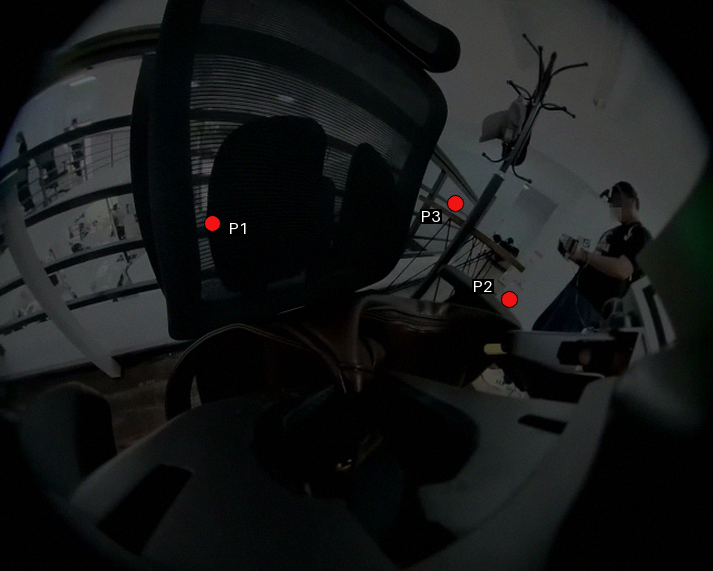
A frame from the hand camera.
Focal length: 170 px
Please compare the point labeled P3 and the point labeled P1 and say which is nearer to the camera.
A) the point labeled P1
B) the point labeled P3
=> A
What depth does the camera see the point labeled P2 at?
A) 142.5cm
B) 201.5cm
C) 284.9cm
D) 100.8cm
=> B
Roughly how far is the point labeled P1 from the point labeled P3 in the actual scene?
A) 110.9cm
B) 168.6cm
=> B
